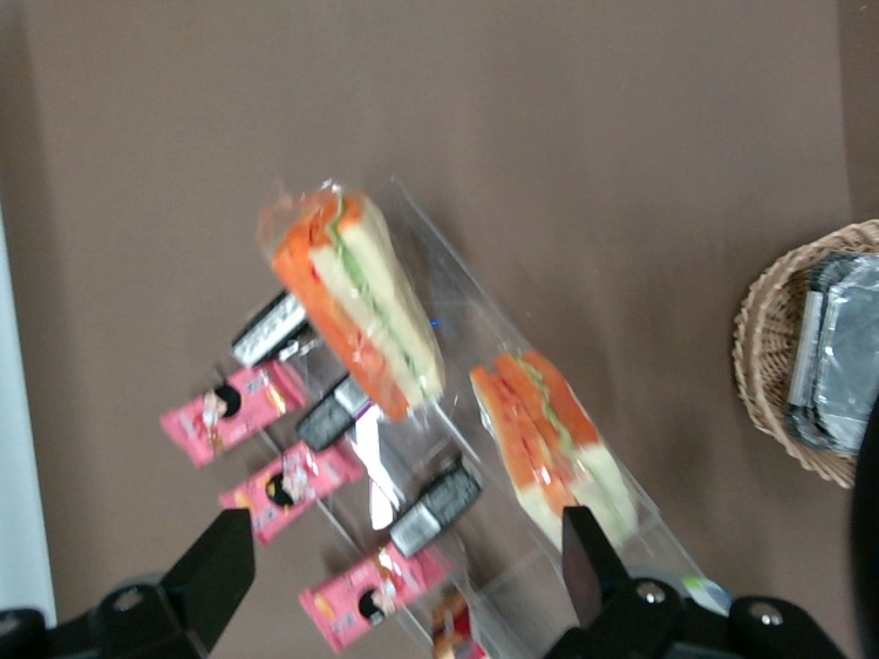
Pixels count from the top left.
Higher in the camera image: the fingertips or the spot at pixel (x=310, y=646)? The fingertips
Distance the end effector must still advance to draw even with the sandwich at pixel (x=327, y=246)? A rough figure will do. 10 cm
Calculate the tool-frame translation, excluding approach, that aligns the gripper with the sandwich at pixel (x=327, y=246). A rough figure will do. Left 5 cm, up 8 cm
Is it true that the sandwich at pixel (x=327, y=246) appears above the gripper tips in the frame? Yes
